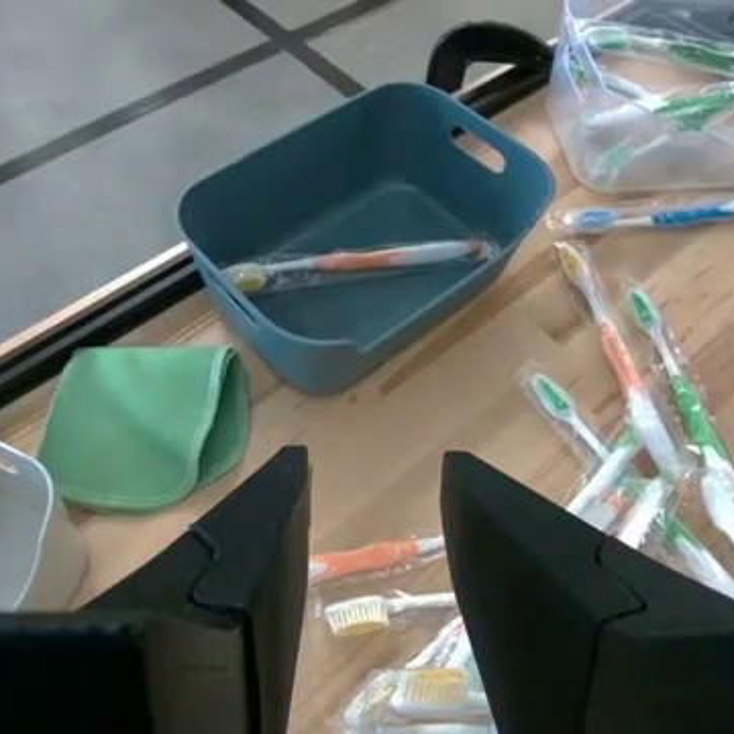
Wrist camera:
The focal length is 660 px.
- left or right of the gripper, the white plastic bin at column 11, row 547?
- Left
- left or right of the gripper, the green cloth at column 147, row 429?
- Left
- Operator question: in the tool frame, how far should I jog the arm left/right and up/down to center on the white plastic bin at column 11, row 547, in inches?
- 6.6 inches left; 5.8 inches down
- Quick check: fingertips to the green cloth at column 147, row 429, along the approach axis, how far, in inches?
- 9.5 inches
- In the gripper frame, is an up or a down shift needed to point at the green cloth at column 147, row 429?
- Down
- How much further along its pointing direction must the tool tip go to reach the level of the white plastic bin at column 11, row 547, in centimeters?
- 19.2 centimeters
